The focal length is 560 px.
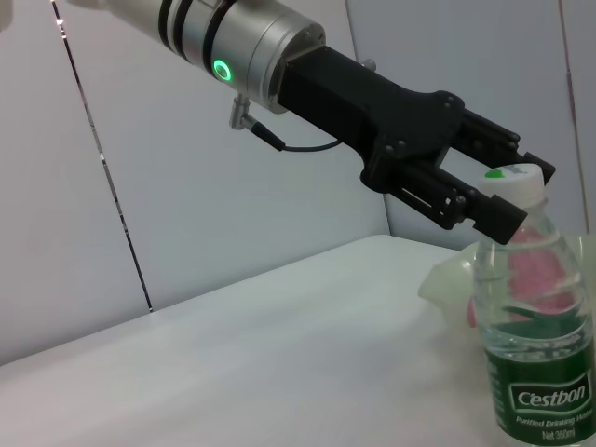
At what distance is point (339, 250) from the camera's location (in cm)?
90.2

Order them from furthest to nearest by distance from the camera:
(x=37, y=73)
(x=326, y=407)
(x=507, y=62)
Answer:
(x=37, y=73) > (x=507, y=62) > (x=326, y=407)

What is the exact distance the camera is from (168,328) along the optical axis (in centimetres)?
72.6

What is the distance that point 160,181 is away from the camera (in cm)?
80.1

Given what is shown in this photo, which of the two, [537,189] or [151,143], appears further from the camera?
[151,143]

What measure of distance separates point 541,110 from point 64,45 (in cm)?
57.8

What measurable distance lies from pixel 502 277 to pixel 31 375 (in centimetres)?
58.2

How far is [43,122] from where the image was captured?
0.729 metres

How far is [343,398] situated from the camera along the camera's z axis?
47.2cm

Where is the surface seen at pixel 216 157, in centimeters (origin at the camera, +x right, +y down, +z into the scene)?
(-12.9, -9.8, 83.0)

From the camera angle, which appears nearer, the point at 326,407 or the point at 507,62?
the point at 326,407

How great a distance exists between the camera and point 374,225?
0.962m

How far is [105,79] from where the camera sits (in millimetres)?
751

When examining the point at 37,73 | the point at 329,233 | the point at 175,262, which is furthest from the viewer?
the point at 329,233

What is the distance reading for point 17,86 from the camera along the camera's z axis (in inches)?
27.94

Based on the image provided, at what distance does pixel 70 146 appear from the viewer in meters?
0.746

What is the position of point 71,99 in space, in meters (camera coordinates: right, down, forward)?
(-0.302, -0.163, 0.738)

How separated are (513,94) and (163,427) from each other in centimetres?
49.2

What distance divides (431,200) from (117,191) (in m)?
0.574

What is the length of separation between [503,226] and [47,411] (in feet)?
1.613

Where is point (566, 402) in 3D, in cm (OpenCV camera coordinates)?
(14.1, 9.6, 30.7)

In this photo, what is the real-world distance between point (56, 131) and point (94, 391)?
0.344m

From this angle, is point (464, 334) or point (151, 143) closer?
point (464, 334)
